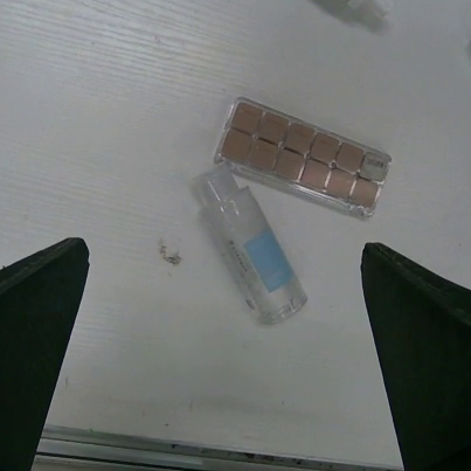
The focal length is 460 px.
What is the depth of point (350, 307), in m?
0.362
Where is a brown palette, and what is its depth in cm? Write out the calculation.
Position in the image: (268, 144)
Edges: (225, 128), (380, 188)
Span in the image = sqrt((380 - 225)^2 + (188 - 128)^2) = 166 px
Actual span ≈ 12.6 cm
Distance from the camera = focal length * actual span / span in the image = 460 * 12.6 / 166 = 34.9 cm
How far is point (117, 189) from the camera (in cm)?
32.8
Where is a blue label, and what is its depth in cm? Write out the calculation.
Position in the image: (264, 251)
Edges: (257, 237), (282, 285)
Span in the image = sqrt((282 - 257)^2 + (285 - 237)^2) = 54 px
Actual span ≈ 3.7 cm
Distance from the camera = focal length * actual span / span in the image = 460 * 3.7 / 54 = 31.5 cm
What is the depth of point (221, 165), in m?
0.319
